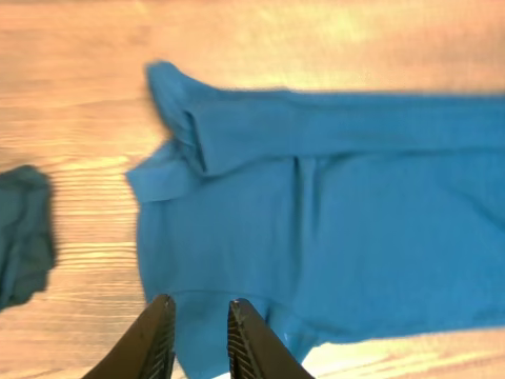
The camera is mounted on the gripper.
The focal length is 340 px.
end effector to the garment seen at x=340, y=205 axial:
0.36 metres.
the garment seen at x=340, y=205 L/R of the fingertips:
Right.
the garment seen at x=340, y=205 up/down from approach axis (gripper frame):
Down: 0.16 metres.
